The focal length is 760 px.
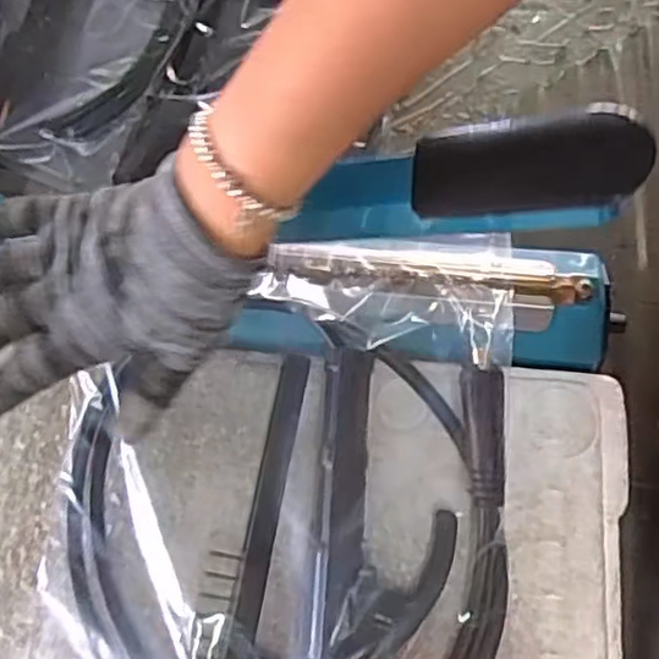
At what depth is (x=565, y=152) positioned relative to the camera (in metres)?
0.312

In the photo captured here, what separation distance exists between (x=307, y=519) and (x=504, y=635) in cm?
11.6

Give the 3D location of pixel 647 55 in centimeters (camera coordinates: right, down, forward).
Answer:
(23.9, -20.6, 57.5)

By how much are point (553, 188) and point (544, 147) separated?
0.021m

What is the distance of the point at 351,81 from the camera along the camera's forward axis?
10.87 inches

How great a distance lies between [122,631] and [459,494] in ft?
0.618

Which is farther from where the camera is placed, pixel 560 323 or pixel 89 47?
pixel 89 47

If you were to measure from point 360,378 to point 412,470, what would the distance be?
6.1 cm

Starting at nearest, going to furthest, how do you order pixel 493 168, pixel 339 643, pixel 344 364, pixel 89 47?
pixel 493 168 → pixel 339 643 → pixel 344 364 → pixel 89 47

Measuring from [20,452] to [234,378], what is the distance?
12.8 centimetres

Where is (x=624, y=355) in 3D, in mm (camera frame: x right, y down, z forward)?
(193, 17, 506)

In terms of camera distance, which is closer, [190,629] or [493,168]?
[493,168]

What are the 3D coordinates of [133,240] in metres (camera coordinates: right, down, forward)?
(-0.083, -0.038, 0.321)

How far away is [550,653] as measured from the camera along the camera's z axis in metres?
0.390

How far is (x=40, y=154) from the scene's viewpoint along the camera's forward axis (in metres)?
0.516

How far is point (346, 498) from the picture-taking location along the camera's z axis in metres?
0.390

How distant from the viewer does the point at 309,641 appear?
1.233ft

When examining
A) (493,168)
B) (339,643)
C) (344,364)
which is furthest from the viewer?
(344,364)

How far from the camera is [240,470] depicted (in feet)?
1.407

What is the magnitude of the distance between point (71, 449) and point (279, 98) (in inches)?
9.17

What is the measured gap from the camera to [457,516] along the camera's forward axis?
41.4 centimetres

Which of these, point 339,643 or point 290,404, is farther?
point 290,404

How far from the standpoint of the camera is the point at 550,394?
431 millimetres
